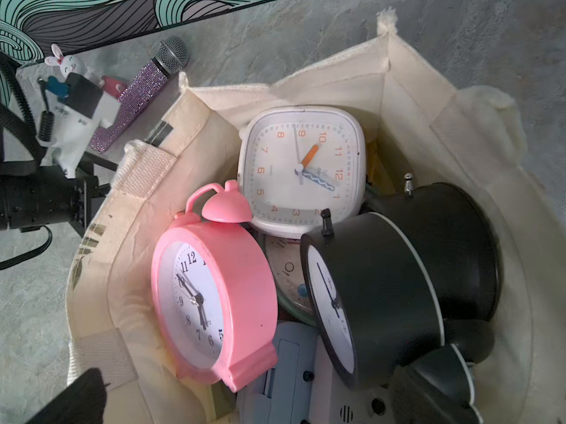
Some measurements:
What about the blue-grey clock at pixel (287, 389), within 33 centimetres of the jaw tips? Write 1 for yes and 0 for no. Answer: 1
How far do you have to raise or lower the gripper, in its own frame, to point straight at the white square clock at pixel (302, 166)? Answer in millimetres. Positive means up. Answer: 26
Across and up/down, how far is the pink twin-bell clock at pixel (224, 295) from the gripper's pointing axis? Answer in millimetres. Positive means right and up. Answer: (-11, -26)
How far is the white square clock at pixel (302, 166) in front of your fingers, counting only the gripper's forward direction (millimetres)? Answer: 143
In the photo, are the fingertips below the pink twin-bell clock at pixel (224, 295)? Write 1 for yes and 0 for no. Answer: 1
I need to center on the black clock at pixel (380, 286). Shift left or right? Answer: right
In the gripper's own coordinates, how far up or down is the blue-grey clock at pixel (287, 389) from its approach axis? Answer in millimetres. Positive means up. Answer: -108
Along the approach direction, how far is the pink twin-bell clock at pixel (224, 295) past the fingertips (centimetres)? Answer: 7.3
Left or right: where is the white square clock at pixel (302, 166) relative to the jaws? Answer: right
